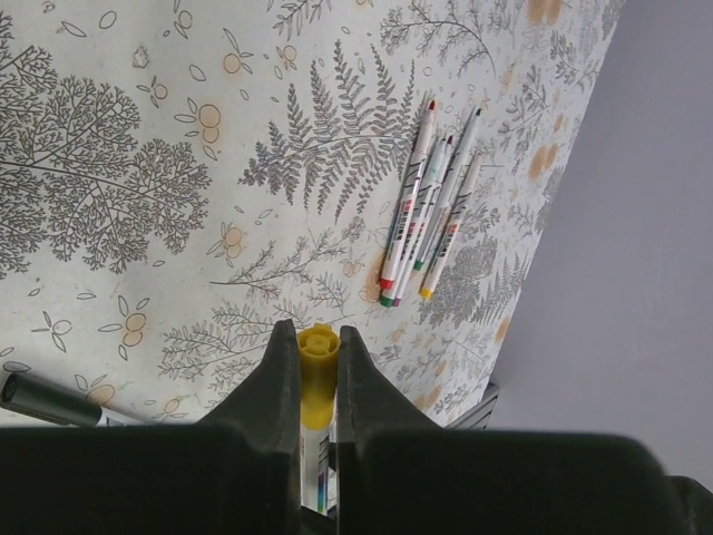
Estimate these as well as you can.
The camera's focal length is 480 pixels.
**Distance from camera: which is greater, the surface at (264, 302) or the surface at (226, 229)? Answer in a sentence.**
Looking at the surface at (264, 302) and the surface at (226, 229), the one further back is the surface at (264, 302).

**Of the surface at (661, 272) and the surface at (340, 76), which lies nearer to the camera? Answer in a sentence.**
Between the surface at (661, 272) and the surface at (340, 76), the one that comes first in depth is the surface at (340, 76).

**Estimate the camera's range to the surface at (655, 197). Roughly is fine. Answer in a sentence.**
The distance from the camera to the surface at (655, 197) is 619 millimetres.

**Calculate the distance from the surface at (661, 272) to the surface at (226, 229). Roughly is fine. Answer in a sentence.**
Going straight from the surface at (661, 272) to the surface at (226, 229) covers 599 millimetres.

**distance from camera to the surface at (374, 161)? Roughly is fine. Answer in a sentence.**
The photo places the surface at (374, 161) at a depth of 306 millimetres.

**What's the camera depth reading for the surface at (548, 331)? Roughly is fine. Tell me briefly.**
The surface at (548, 331) sits 719 millimetres from the camera.

